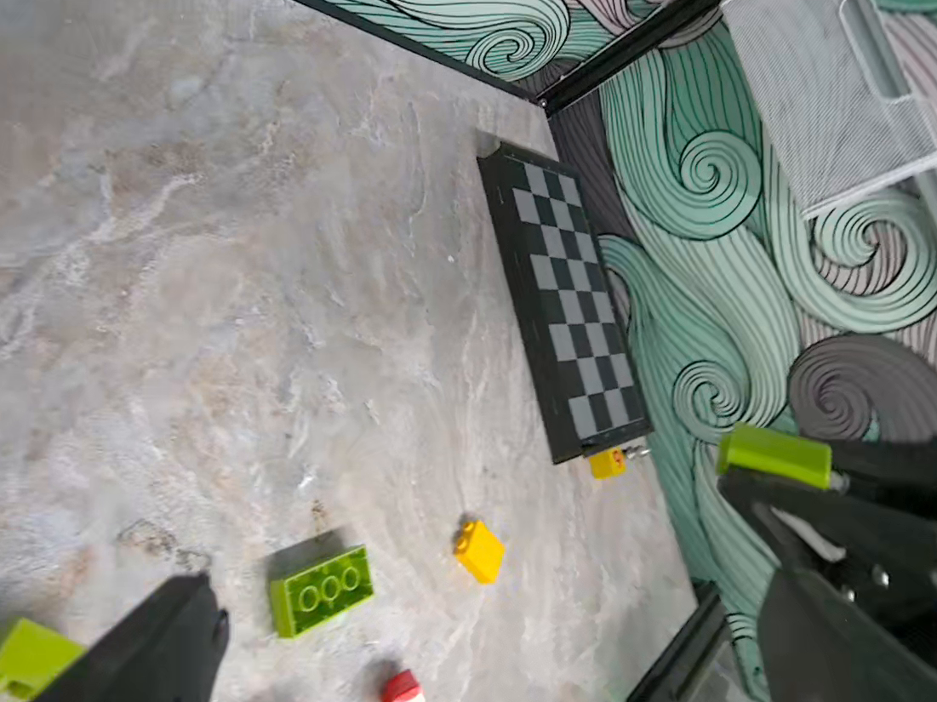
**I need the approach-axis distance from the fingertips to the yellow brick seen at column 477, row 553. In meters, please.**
Approx. 0.273 meters.

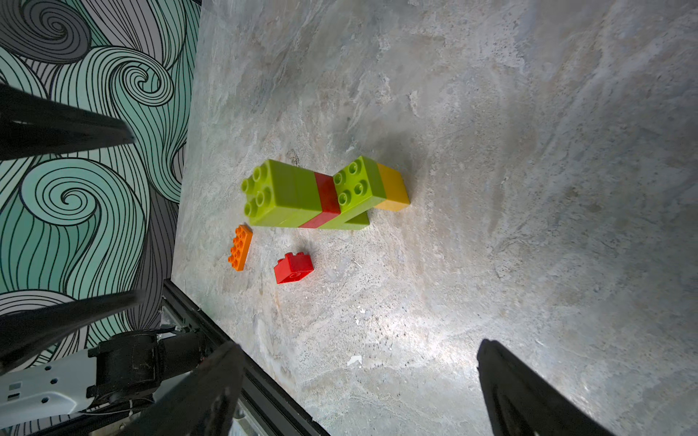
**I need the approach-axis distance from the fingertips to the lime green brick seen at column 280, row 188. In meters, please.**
Approx. 0.086 meters.

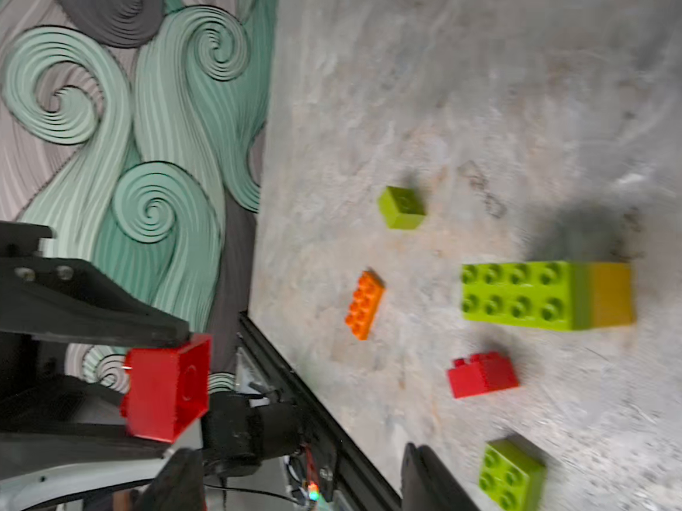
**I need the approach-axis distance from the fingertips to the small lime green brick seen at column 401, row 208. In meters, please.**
Approx. 0.248 meters.

